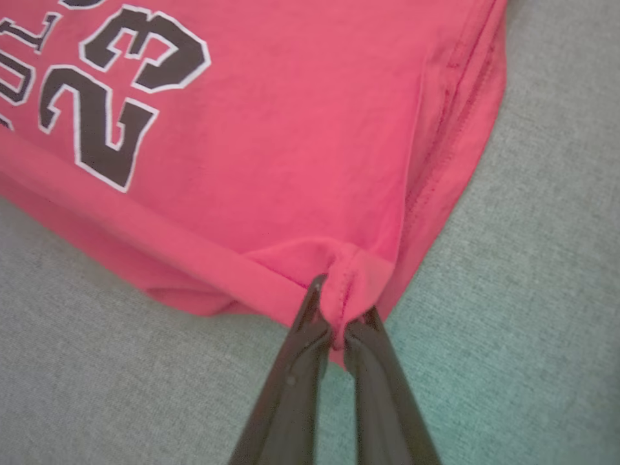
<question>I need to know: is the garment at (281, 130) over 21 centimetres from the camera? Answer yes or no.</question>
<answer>no</answer>
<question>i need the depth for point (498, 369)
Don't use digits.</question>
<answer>twelve centimetres</answer>
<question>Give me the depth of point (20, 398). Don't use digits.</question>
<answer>fifteen centimetres</answer>
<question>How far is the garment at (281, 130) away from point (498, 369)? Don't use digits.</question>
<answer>fourteen centimetres</answer>
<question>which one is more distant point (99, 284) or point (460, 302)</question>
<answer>point (99, 284)</answer>
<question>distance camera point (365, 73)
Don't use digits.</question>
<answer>sixteen centimetres</answer>
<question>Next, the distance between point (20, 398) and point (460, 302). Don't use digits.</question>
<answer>twenty-one centimetres</answer>
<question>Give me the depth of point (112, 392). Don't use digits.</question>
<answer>fourteen centimetres</answer>
